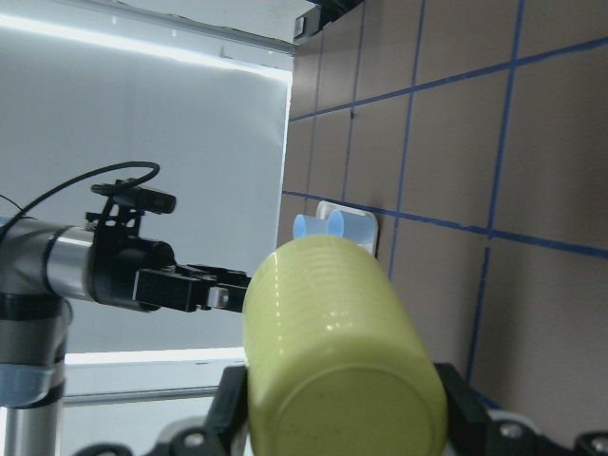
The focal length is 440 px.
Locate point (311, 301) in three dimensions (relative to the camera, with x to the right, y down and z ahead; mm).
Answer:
(2, 24, 142)

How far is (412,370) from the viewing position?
12.0 cm

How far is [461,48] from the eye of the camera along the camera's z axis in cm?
72.5

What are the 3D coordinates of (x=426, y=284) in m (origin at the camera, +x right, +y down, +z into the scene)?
(0.211, 0.099, 0.776)

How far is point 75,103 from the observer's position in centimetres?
231.3

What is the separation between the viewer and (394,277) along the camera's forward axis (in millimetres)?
870

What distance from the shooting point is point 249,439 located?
14.3 centimetres

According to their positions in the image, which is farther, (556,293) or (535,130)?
(535,130)

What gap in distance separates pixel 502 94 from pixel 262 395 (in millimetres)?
639

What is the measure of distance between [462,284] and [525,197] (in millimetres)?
173

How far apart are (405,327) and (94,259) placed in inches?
14.74

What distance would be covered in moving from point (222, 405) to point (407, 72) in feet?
2.787

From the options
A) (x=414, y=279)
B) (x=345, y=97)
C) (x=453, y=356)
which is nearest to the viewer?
(x=453, y=356)

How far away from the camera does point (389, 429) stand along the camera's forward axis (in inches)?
4.80

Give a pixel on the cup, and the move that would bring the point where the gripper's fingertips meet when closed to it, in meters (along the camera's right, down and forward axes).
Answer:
(332, 352), offset (-0.005, -0.024, -0.041)

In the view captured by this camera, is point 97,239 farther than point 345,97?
No

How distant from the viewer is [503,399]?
606 millimetres

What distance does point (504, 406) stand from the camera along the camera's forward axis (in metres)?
0.604
